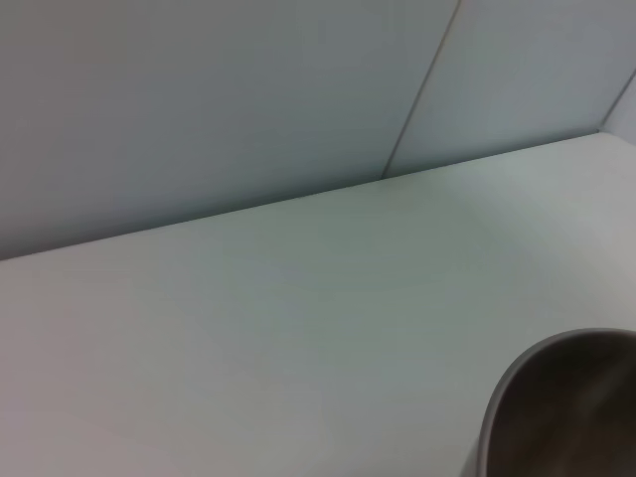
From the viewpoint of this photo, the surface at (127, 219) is 14.6 inches away.
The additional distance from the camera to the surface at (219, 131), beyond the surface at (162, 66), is 2.1 inches.
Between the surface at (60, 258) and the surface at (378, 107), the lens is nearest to the surface at (60, 258).
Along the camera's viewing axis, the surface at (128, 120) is 12.8 inches out.
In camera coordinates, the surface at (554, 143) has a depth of 26.6 inches.
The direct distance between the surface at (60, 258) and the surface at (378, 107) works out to 9.7 inches.
